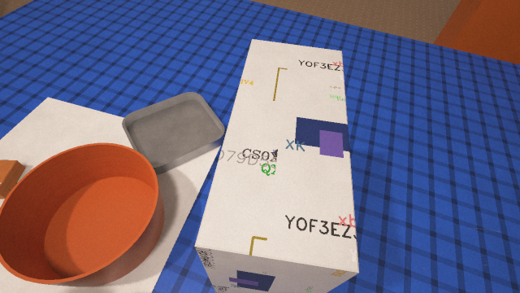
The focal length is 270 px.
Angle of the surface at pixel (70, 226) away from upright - 90 deg
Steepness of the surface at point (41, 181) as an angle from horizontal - 84 deg
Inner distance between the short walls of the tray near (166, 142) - 12.6 centimetres
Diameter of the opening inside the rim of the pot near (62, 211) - 15.2 centimetres
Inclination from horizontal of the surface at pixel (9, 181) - 89 deg
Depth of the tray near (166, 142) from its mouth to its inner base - 1.5 centimetres
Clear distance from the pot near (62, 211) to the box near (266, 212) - 8.3 centimetres
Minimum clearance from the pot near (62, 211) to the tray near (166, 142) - 1.1 centimetres
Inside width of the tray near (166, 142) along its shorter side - 11.2 centimetres
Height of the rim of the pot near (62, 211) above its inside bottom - 6.5 centimetres
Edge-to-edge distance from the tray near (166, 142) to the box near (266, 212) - 6.6 centimetres
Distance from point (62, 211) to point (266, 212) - 33.6 centimetres
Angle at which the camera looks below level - 53 deg
